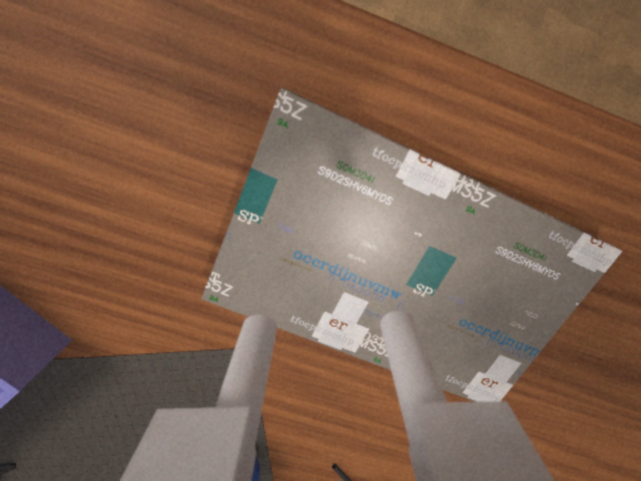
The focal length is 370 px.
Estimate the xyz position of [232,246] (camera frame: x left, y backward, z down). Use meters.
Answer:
(0.054, -0.227, 0.003)

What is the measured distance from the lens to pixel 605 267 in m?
0.23

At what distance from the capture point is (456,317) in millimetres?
245

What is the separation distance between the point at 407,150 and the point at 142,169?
0.540 ft

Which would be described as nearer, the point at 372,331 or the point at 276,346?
the point at 372,331

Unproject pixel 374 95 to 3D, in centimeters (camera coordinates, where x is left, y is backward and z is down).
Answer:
(-3.2, -21.8, -8.5)

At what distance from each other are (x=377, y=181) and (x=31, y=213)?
8.98 inches

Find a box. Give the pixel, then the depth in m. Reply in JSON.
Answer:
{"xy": [397, 244], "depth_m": 0.226}

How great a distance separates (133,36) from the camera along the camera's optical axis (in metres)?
0.21

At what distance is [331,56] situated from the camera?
0.690 ft

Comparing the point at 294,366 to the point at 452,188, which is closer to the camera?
the point at 452,188

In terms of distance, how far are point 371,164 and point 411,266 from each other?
0.07m

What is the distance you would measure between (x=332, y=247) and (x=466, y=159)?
3.96 inches

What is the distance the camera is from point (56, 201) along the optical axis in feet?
0.80

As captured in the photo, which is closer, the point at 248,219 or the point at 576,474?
the point at 248,219

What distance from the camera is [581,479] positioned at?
33.5 centimetres

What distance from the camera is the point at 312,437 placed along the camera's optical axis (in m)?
0.32

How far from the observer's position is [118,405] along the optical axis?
0.30 m
